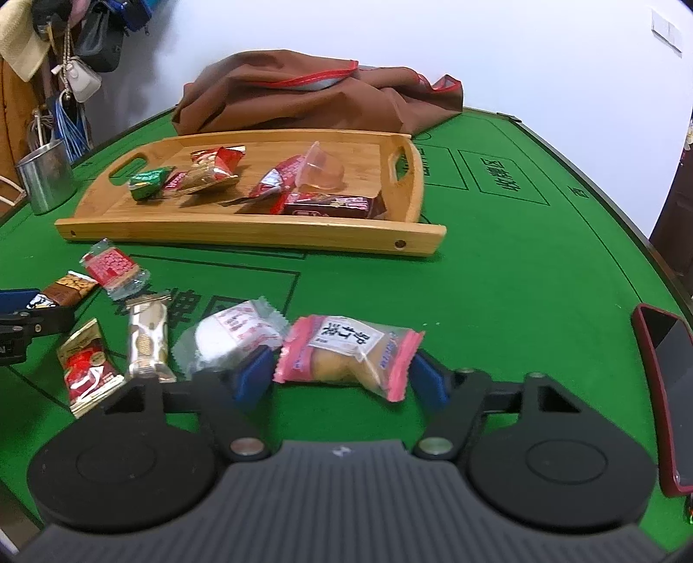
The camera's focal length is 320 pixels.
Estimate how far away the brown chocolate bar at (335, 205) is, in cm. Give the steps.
Actual size ≈ 8.3 cm
Opposite edges: (279, 205), (384, 205)
Size in the image = 384 - 279 = 105 px
Depth = focal length × actual size / size in the image = 320 × 8.3 / 105 = 25.3 cm
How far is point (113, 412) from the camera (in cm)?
6.3
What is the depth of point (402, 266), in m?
0.234
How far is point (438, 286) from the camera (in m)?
0.219
